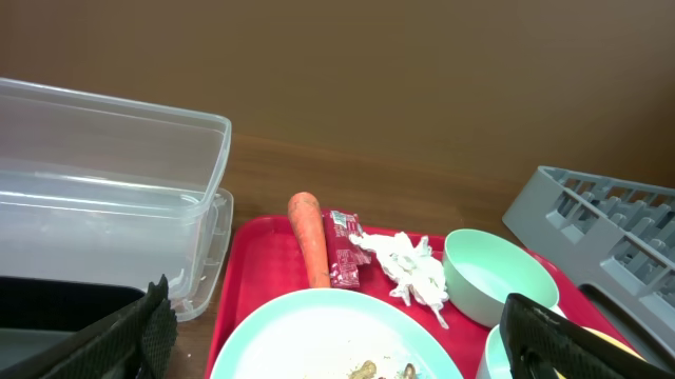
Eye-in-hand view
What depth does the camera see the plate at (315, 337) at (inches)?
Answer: 11.0 in
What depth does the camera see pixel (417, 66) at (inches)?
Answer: 22.9 in
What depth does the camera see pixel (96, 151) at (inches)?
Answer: 14.5 in
